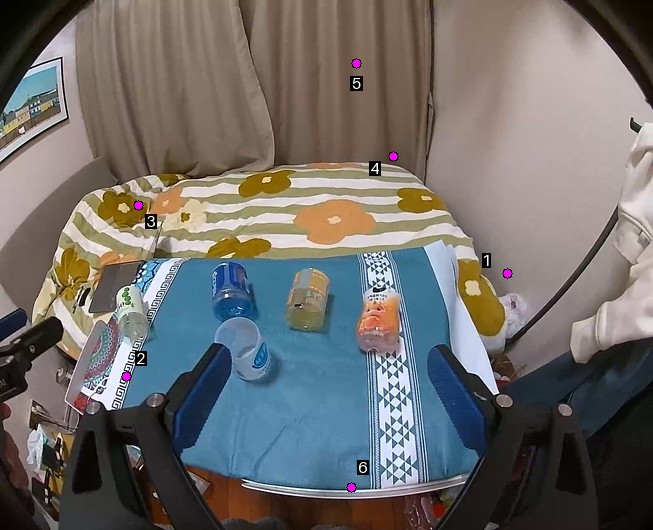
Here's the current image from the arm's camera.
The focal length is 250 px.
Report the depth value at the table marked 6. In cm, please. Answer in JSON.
{"estimate_cm": 20.8}
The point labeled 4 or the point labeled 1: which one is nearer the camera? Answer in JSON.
{"estimate": "point labeled 1"}
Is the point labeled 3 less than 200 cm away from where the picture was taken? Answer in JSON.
{"estimate": true}
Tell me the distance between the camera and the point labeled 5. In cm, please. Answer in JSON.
{"estimate_cm": 91.2}
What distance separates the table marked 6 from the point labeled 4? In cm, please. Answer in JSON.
{"estimate_cm": 152.0}
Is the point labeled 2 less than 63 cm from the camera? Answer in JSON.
{"estimate": true}
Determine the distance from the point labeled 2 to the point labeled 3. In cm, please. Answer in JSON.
{"estimate_cm": 109.3}
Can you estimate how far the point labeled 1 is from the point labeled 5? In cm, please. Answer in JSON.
{"estimate_cm": 118.8}
